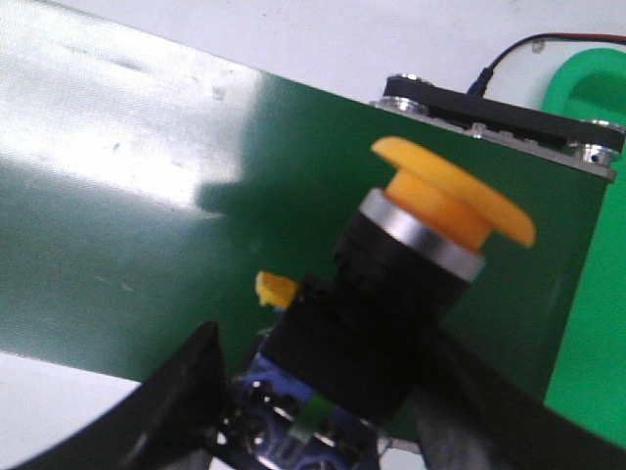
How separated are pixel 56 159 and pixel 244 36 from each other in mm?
130

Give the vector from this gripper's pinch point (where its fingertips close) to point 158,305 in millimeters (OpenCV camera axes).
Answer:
(-69, 4, 96)

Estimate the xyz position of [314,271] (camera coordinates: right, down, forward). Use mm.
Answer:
(2, 22, 221)

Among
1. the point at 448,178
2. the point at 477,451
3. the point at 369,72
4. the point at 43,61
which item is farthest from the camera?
the point at 369,72

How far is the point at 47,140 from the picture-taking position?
202mm

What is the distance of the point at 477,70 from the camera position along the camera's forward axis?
0.981ft

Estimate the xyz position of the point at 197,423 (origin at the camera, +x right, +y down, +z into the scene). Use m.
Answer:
(-0.020, 0.036, 0.088)

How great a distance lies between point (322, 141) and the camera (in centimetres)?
21.8

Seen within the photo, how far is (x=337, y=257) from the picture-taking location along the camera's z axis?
107 mm

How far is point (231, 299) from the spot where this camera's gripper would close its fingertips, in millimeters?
107

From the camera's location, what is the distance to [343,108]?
0.22 m

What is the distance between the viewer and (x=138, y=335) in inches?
8.35

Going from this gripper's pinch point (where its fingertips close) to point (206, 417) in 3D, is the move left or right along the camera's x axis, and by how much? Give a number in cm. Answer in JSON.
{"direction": "left", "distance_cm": 2.3}

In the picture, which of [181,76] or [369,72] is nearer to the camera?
[181,76]

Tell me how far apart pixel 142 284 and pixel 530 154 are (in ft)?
0.62

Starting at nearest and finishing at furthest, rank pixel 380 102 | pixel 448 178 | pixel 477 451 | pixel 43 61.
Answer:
pixel 477 451 < pixel 448 178 < pixel 43 61 < pixel 380 102

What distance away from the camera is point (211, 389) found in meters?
0.10

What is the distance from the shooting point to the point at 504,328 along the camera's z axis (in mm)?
235

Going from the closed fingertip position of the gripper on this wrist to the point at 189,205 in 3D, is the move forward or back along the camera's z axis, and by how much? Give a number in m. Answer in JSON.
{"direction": "forward", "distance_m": 0.095}

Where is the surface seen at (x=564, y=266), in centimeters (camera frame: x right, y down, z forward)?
(12.5, 2.1, 23.7)

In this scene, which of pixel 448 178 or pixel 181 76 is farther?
pixel 181 76

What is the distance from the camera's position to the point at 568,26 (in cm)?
30.6

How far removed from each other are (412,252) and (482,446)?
0.04m

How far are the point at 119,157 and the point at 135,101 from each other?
2.5cm

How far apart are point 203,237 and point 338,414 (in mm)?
130

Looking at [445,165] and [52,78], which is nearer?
[445,165]

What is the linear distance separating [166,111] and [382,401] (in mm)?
158
